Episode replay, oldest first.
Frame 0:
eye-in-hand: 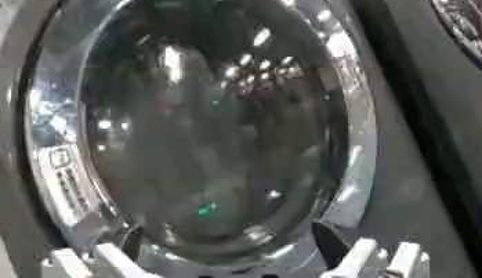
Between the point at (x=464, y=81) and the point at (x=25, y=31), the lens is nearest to the point at (x=25, y=31).
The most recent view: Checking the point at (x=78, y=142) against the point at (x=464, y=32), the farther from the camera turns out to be the point at (x=464, y=32).
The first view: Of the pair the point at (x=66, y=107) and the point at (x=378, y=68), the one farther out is the point at (x=378, y=68).
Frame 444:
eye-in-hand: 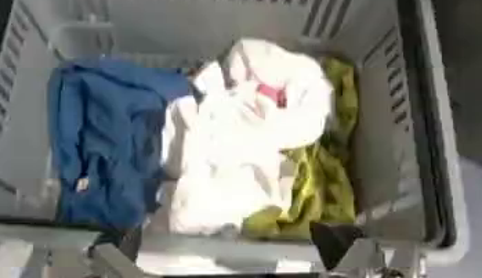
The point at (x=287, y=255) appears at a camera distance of 0.373m.
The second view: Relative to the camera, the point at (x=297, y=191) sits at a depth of 0.508m.
